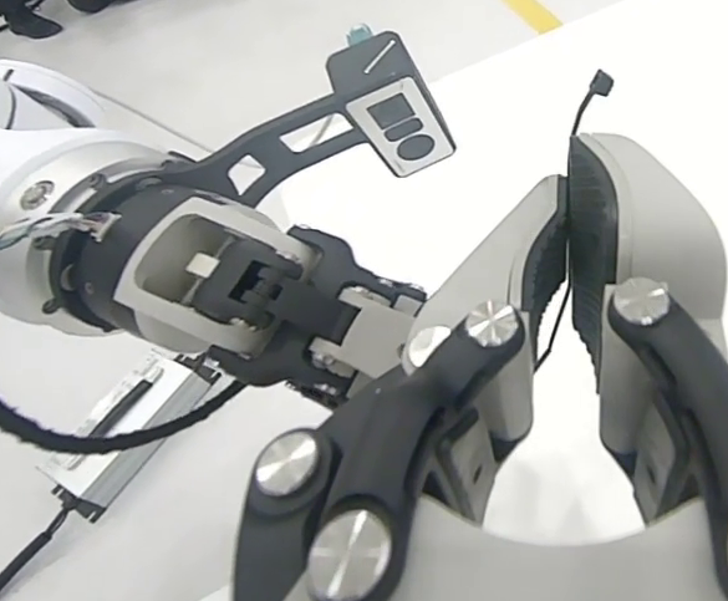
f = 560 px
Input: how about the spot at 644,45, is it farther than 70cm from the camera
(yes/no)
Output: No.
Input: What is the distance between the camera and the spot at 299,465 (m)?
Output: Its depth is about 0.078m.
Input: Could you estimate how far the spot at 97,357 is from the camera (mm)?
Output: About 1595mm from the camera.
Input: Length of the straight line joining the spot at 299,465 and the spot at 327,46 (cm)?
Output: It's about 228.3cm.
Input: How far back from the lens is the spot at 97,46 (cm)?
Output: Around 267.1cm.
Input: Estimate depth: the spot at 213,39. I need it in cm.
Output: It's about 243.1cm away.
